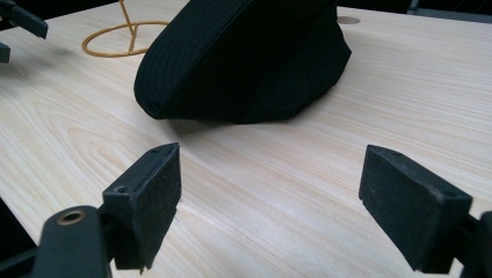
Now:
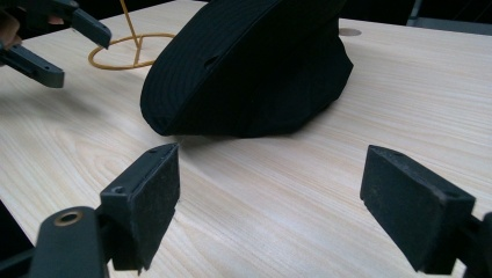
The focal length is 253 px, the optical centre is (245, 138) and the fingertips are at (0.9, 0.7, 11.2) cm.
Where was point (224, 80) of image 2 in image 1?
[218, 62]
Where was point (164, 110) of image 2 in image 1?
[158, 95]
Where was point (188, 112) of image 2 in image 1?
[182, 96]
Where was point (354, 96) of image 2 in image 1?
[352, 83]
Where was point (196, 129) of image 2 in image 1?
[190, 114]
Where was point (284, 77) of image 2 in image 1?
[281, 61]
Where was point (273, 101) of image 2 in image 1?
[269, 86]
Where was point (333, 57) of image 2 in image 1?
[331, 43]
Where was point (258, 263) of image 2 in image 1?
[253, 246]
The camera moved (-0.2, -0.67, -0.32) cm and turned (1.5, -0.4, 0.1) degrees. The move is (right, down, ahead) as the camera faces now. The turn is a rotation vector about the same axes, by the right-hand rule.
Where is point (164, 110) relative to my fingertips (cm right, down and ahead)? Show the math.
In image 1: (158, 95)
Lens distortion: small
Without the rotation = (158, 95) rotated by (-1.5, 0.4, -0.1) degrees = (160, 102)
Disparity in y = 102 − 110 = -8 px, too small to triangulate
Depth by eye ≈ 22.2 cm
Right of the camera = (x − centre x) × depth ÷ focal length = (164 − 245) × 22.2 ÷ 253 = -7.1 cm
Down from the camera = (y − centre y) × depth ÷ focal length = (110 − 138) × 22.2 ÷ 253 = -2.5 cm
From the fingertips = (right, down, depth) − fingertips = (-7.1, -2.5, 22.2) − (0.9, 0.7, 11.2) = (-8.0, -3.2, 11.0) cm
If I closed now, would that point be between the fingertips? no
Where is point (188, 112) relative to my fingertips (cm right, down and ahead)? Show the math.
In image 1: (182, 96)
Lens distortion: small
Without the rotation = (182, 96) rotated by (-1.5, 0.4, -0.1) degrees = (184, 103)
Disparity in y = 103 − 112 = -9 px, too small to triangulate
Depth by eye ≈ 18.6 cm
Right of the camera = (x − centre x) × depth ÷ focal length = (188 − 245) × 18.6 ÷ 253 = -4.2 cm
Down from the camera = (y − centre y) × depth ÷ focal length = (112 − 138) × 18.6 ÷ 253 = -1.9 cm
From the fingertips = (right, down, depth) − fingertips = (-4.2, -1.9, 18.6) − (0.9, 0.7, 11.2) = (-5.1, -2.6, 7.4) cm
If I closed now, would that point be between the fingertips? no
